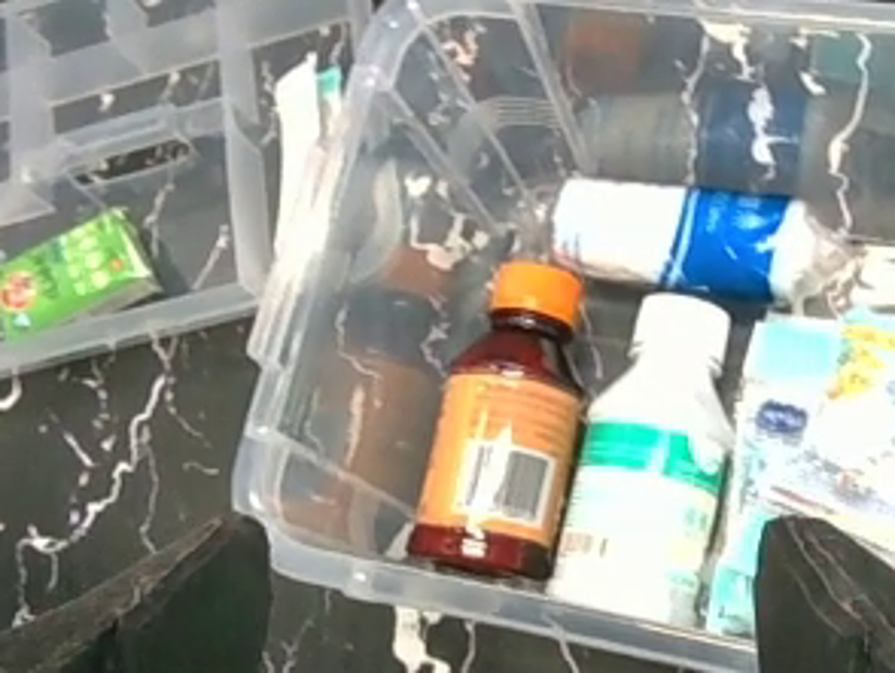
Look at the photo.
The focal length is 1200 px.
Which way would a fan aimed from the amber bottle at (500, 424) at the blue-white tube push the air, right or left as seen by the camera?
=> right
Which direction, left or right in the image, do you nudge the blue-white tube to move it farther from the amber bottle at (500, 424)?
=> right
